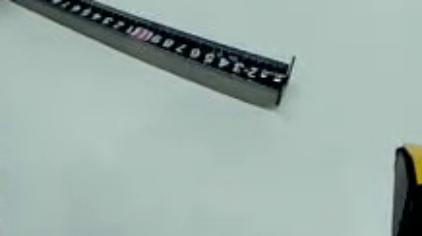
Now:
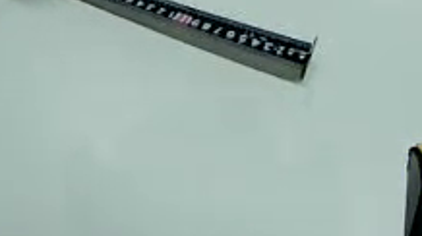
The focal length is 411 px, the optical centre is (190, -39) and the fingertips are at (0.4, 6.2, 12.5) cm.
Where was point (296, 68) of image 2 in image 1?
[271, 94]
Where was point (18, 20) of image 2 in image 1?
out of view
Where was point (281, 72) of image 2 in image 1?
[255, 98]
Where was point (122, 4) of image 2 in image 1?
[79, 18]
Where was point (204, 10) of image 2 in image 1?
[165, 25]
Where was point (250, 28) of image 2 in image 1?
[217, 45]
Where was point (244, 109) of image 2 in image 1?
[218, 132]
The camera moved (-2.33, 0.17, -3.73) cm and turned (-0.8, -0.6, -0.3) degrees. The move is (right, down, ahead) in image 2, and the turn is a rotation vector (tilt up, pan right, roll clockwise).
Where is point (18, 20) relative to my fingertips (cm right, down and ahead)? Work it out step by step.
Match in image 1: out of view, so can't triangulate
Depth by eye: about 33.4 cm
Right of the camera: about -15.0 cm
Down from the camera: about 5.1 cm
From the fingertips = (right, down, depth) - fingertips = (-15.0, 5.1, 33.4) - (0.4, 6.2, 12.5) = (-15.4, -1.1, 20.9) cm
If I closed now, would that point be between the fingertips? no
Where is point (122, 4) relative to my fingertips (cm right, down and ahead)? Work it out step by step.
Match in image 1: (79, 18)
Lens distortion: too large to triangulate
Depth by eye: about 33.5 cm
Right of the camera = (x - centre x) * depth / focal length = (122 - 190) * 33.5 / 411 = -5.5 cm
Down from the camera = (y - centre y) * depth / focal length = (4 - (-39)) * 33.5 / 411 = 3.5 cm
From the fingertips = (right, down, depth) - fingertips = (-5.5, 3.5, 33.5) - (0.4, 6.2, 12.5) = (-5.9, -2.7, 21.0) cm
If I closed now, would that point be between the fingertips? no
